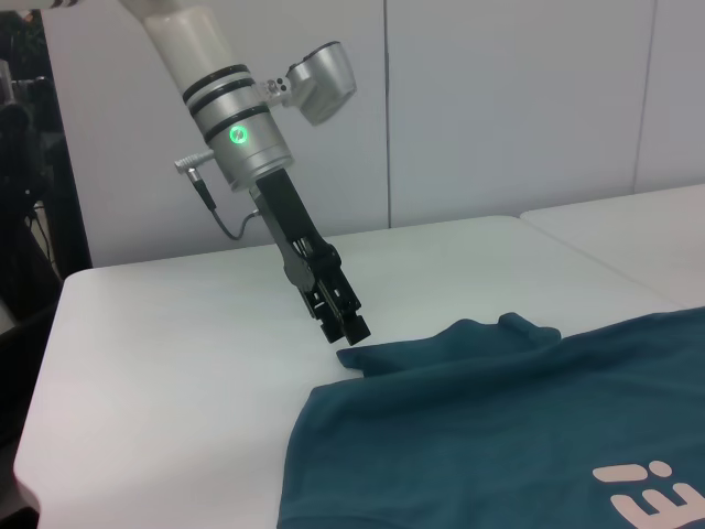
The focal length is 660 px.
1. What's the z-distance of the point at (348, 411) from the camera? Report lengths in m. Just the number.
0.492
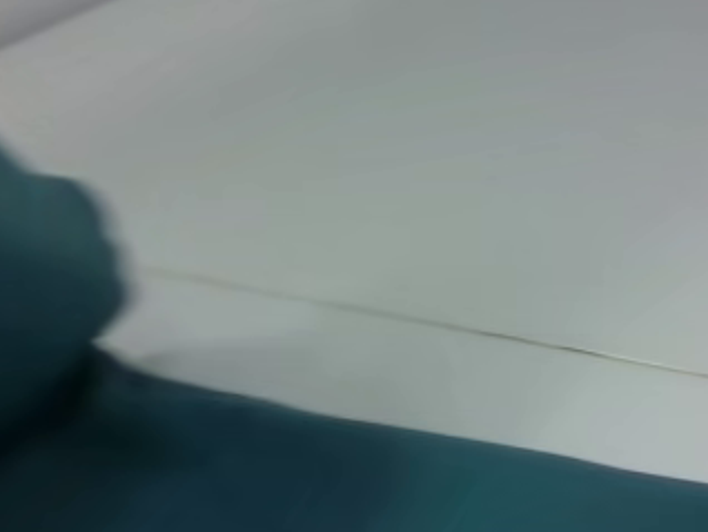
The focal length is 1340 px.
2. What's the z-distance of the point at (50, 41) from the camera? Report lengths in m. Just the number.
0.990
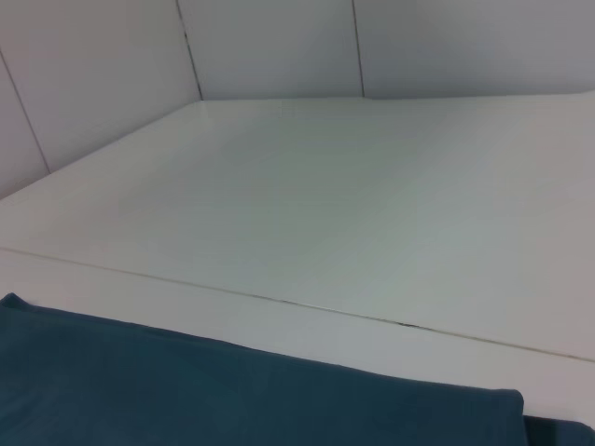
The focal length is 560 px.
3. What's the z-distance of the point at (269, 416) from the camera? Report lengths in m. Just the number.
0.383
